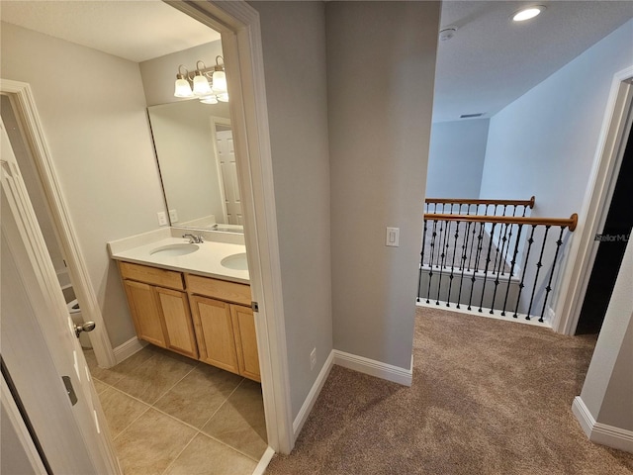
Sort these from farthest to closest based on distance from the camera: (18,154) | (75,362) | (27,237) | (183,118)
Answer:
(18,154), (183,118), (75,362), (27,237)

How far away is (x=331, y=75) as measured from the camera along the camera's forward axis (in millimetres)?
1464

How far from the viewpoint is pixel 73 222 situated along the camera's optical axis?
179cm

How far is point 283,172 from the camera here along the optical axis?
1.17 metres

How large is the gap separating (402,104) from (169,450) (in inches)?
90.3

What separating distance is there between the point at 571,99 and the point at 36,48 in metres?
4.25

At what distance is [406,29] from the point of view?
1276mm

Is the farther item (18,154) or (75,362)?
(18,154)

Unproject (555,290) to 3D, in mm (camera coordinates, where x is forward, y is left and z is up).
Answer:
(2471, -2269, -503)

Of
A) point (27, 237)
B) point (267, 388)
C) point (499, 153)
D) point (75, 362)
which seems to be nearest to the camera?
point (27, 237)

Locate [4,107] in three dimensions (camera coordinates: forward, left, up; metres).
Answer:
(2.38, 2.85, 1.19)

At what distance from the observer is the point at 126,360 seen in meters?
2.15

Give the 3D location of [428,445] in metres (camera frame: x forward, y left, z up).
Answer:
(1.44, -0.62, -1.16)

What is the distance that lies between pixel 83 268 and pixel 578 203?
3.96 meters

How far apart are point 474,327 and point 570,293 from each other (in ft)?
2.61

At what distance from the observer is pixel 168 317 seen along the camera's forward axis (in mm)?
1943

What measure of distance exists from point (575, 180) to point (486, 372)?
188cm

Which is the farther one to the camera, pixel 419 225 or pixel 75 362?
pixel 419 225

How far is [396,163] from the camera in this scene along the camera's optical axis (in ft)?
4.80

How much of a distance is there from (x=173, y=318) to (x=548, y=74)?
450 centimetres

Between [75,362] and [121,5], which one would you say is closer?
[75,362]

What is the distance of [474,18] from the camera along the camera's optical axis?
5.73 ft

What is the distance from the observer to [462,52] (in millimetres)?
2307
